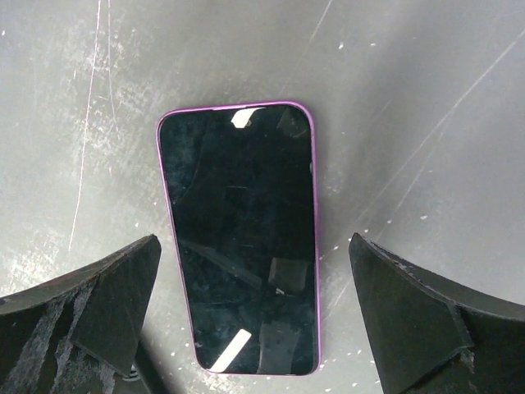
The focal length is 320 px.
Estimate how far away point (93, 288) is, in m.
0.09
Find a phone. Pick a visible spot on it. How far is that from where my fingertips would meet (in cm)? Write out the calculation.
Where the fingertips would meet: at (254, 243), depth ≈ 14.9 cm
Phone: at (238, 163), depth ≈ 14.7 cm
Forward = object depth - fingertip depth = 14.7 - 14.9 = -0.2 cm
Right of the fingertips ≈ -0.7 cm
Down from the fingertips ≈ -3.7 cm
Distance = √(forward² + right² + down²) = √((-0.2)² + (-0.7)² + (-3.7)²) = 3.8 cm
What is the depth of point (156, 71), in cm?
14.6
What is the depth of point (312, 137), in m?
0.14
